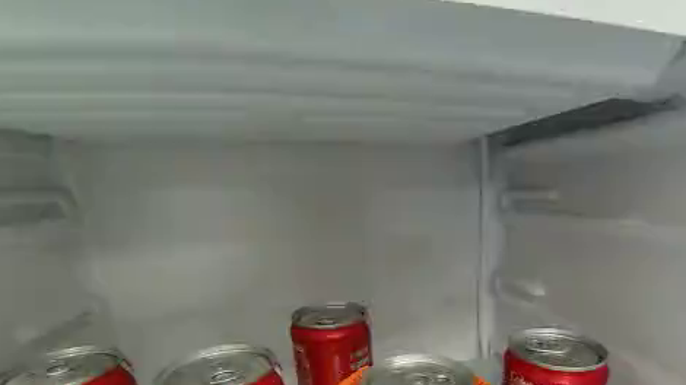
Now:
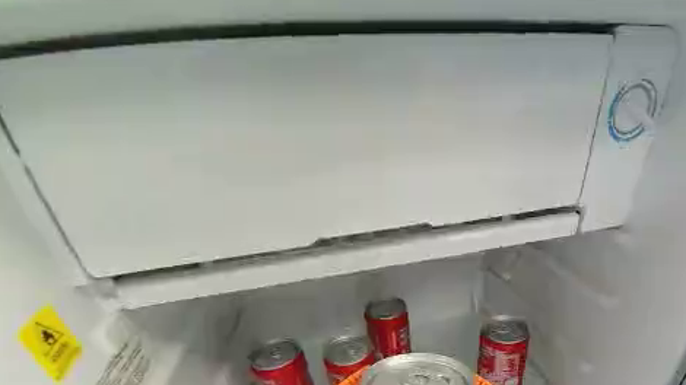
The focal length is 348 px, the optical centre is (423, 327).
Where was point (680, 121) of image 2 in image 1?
out of view
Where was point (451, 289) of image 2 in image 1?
[448, 320]
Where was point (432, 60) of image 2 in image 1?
out of view
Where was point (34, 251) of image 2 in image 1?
out of view
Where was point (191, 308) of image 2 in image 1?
out of view
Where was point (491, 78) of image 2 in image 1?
out of view
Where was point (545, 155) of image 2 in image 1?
out of view
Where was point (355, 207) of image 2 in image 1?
out of view
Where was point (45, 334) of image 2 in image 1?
out of view
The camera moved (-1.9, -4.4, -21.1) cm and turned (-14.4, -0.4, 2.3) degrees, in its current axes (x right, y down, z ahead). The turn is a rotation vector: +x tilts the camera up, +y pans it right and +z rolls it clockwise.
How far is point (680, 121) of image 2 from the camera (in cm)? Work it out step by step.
In image 1: out of view, so can't triangulate
Estimated depth: about 23.7 cm
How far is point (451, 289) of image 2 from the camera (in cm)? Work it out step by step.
In image 1: (448, 320)
Lens distortion: small
With the camera's turn undone = (448, 320) rotated by (14.4, 0.4, -2.3) degrees = (449, 229)
Shift in y = 229 - 289 = -60 px
Pixels from centre = 229 - 327 = -98 px
Depth = (focal length * move down - pixels from centre * move ahead) / shift = (348 * (-4.4) - (-98) * (-21.1)) / (-60) = (-1531.2 - 2067.8) / (-60) = -3599 / (-60) = 60.0 cm
